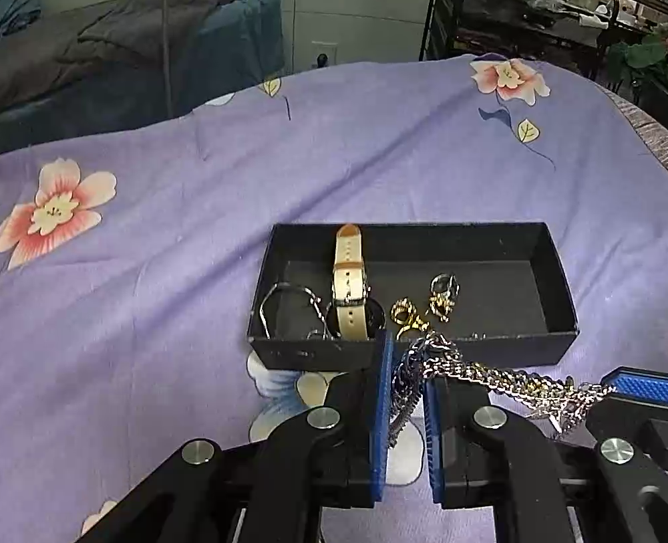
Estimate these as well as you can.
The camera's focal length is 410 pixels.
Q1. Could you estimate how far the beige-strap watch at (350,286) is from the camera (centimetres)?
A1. 23.4 centimetres

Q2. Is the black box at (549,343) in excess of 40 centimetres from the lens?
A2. no

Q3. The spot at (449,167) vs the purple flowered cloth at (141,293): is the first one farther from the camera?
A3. yes

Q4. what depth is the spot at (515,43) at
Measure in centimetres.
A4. 69.9 centimetres

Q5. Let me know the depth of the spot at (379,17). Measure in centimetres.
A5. 118.3 centimetres

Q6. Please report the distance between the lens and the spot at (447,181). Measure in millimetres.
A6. 366 millimetres

